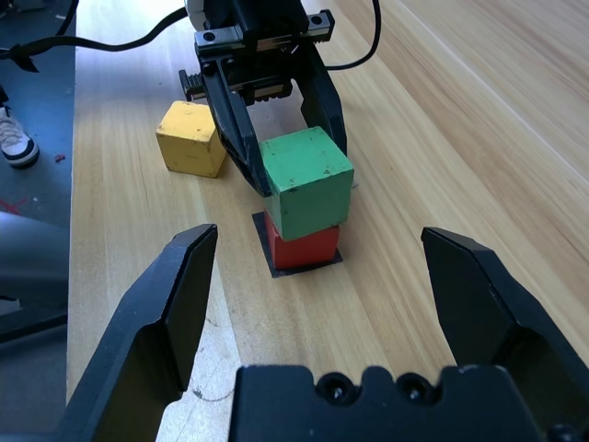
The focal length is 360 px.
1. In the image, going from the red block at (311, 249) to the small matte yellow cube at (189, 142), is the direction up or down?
Up
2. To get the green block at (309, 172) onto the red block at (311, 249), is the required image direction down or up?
Down
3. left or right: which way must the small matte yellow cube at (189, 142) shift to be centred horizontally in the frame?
Right
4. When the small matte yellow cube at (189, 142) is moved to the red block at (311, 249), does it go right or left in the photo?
Right
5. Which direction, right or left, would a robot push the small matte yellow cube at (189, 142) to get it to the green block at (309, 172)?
Right
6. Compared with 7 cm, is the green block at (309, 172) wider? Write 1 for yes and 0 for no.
0
